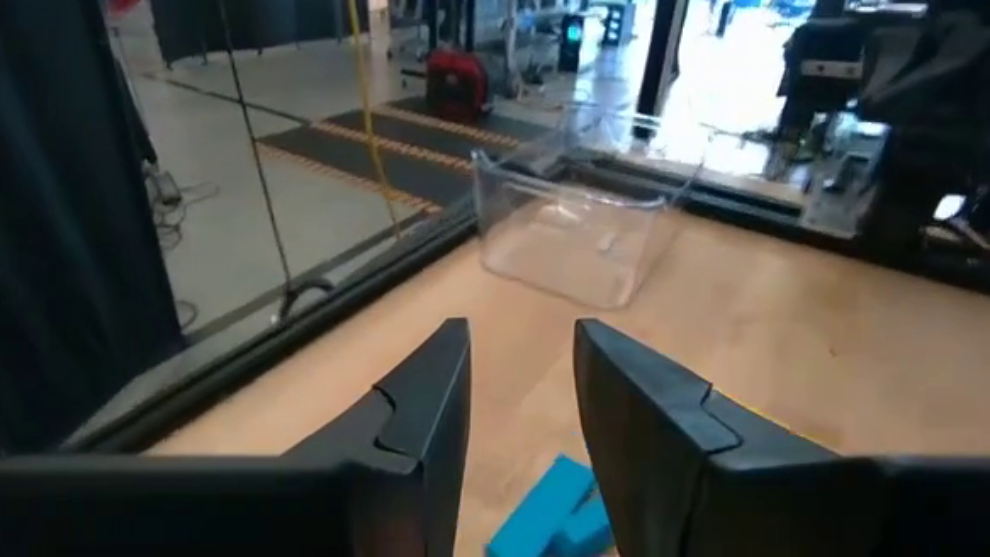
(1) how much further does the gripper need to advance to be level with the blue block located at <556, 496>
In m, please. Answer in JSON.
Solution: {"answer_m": 0.135}
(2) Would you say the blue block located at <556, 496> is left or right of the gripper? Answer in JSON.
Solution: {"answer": "right"}
